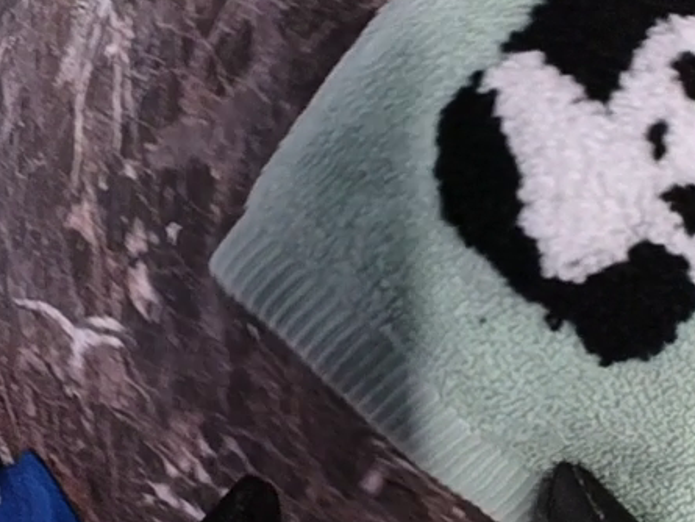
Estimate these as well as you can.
Q1. How would you describe where the bright green towel at (636, 186) is, relative to the fingers, on all three gripper axes?
A1. 31 mm to the right, 62 mm up and 5 mm forward

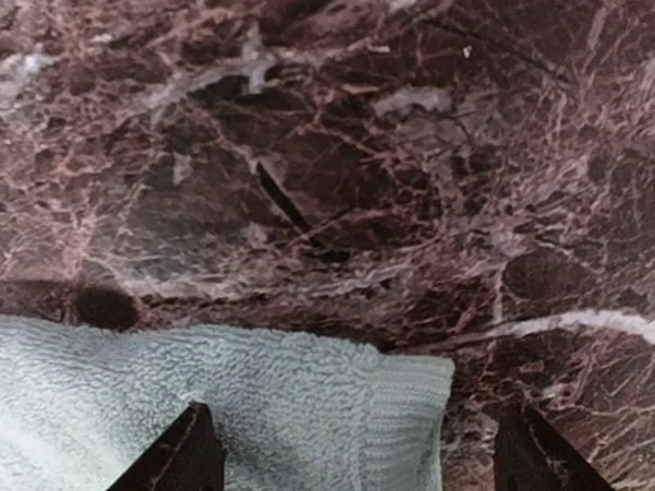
Q2. How would you describe where the mint-green towel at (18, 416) is, relative to the fingers, on all three gripper axes?
A2. 81 mm to the left, 6 mm down and 2 mm back

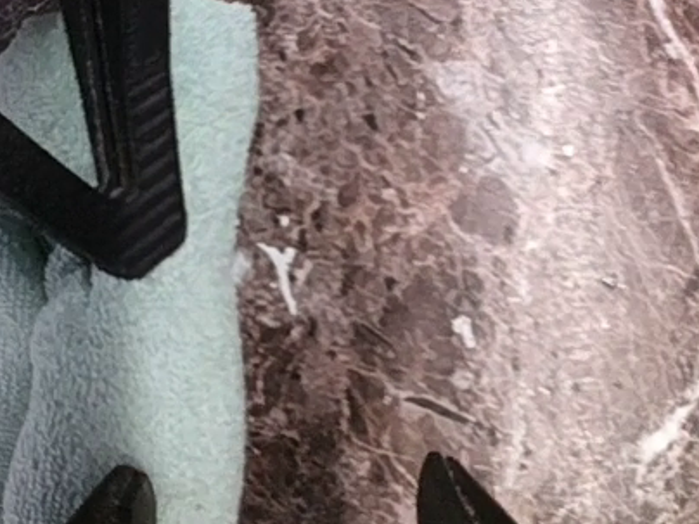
Q3. How would you describe where the pale mint-green towel at (97, 372) is, relative to the fingers, on all three gripper axes?
A3. 33 mm to the left, 15 mm up and 13 mm forward

